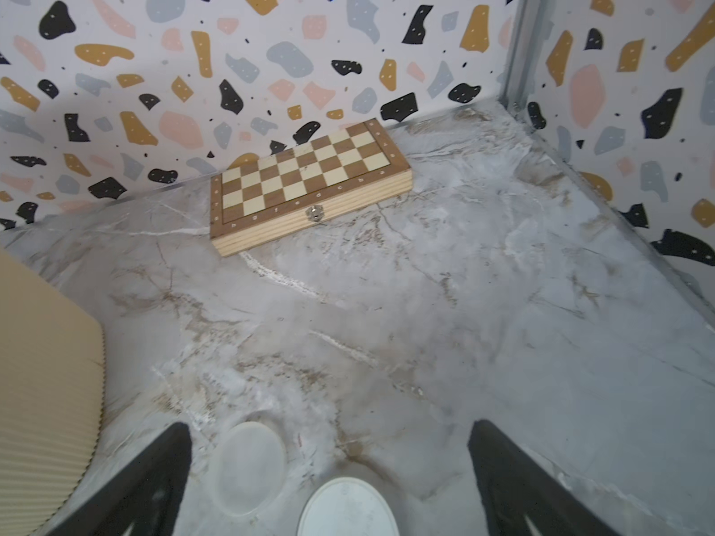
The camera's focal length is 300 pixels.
1. Checking: how far is the white lid located at (346, 508) from my camera right now?
Around 19.0 centimeters.
2. Checking: how far is pixel (674, 419) from my camera right now?
Around 21.2 centimeters.
3. Checking: how far is pixel (324, 333) from my camera right now?
Around 27.5 centimeters.
4. Checking: how far is pixel (166, 309) from my camera right now?
Around 31.3 centimeters.
5. Checking: how far is pixel (173, 241) from my camera right now?
Around 37.5 centimeters.
6. Checking: how far is pixel (229, 232) from my camera right now?
Around 32.4 centimeters.
